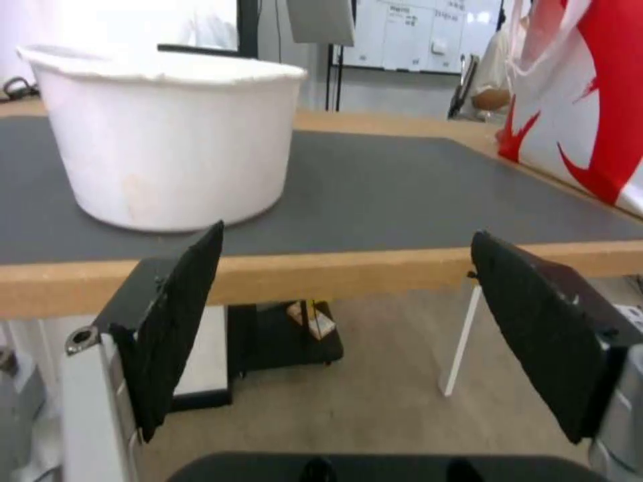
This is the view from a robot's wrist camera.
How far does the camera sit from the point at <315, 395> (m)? 1.202 meters or so.
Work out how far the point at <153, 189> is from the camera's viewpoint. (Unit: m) It's roughly 0.245 meters from the lens.
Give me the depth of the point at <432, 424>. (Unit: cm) That's 114.3 centimeters.
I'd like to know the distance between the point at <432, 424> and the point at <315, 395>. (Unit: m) It comes to 0.420 meters.
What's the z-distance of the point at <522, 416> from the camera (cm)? It's roughly 119.7 centimeters from the lens.
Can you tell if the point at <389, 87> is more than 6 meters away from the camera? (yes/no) no
